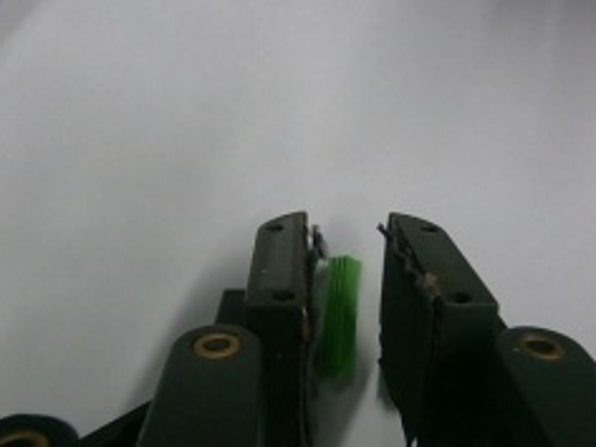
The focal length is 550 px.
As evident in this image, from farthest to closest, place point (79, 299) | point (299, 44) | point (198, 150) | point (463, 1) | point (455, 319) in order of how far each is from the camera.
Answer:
point (463, 1) → point (299, 44) → point (198, 150) → point (79, 299) → point (455, 319)

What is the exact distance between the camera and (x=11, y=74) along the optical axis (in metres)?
0.128

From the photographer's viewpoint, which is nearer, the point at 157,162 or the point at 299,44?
the point at 157,162

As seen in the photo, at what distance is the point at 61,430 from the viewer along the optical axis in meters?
0.060

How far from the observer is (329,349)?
0.358 ft

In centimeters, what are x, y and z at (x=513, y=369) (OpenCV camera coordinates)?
(2.6, 1.7, 6.4)

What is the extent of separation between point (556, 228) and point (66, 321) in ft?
0.380

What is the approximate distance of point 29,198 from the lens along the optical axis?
0.115m

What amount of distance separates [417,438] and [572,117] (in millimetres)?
116

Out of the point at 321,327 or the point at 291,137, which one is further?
the point at 291,137

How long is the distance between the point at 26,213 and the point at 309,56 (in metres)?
0.080

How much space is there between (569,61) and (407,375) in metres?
0.128

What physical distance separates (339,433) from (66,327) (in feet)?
0.187

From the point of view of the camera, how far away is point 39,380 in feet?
0.328

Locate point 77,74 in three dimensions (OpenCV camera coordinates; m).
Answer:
(-0.053, -0.035, 0.131)

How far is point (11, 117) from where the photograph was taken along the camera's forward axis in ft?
0.403

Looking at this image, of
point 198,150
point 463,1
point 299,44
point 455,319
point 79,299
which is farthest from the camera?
point 463,1

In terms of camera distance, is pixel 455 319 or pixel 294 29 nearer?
pixel 455 319

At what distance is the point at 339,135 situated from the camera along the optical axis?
0.451ft

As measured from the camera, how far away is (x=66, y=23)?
137 millimetres

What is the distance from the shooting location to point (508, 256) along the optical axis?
13.1cm

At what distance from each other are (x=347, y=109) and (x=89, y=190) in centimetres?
6.6

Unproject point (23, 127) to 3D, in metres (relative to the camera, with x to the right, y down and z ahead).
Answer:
(-0.061, -0.021, 0.123)
